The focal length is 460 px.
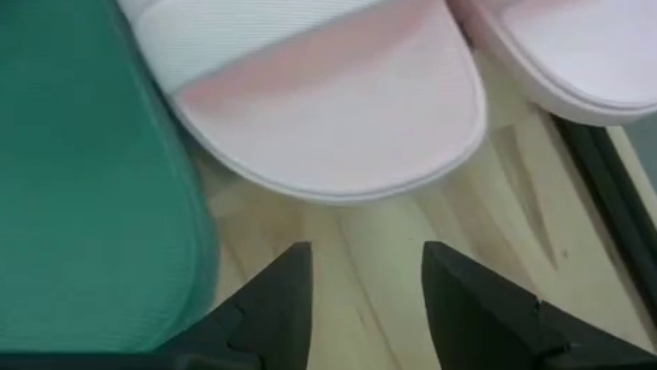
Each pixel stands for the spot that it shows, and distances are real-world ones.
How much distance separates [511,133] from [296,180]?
23.7 centimetres

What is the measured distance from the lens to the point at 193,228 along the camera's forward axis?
13.0cm

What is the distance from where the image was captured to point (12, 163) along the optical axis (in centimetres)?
13.0

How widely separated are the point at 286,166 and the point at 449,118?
0.053 m

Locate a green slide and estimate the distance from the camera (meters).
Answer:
[26, 165], 0.131 meters

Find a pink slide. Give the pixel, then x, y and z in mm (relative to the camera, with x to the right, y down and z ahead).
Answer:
(323,78), at (-2, -31, 135)

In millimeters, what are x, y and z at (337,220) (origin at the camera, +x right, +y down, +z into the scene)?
(6, 24, 314)

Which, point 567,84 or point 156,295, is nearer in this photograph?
point 156,295

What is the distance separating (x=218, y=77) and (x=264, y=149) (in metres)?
0.025

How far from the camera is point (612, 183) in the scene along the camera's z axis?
1.036ft

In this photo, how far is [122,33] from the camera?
0.137 meters

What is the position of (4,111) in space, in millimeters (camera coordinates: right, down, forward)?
(-95, -22, 133)

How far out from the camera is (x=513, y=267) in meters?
0.318

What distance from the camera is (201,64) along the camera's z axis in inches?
4.80

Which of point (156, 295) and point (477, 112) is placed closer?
point (156, 295)

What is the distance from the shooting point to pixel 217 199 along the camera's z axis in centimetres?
31.0

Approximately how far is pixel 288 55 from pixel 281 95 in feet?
0.039

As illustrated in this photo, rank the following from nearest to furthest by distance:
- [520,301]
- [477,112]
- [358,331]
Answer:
[520,301] < [477,112] < [358,331]

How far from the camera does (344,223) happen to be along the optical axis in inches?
12.36
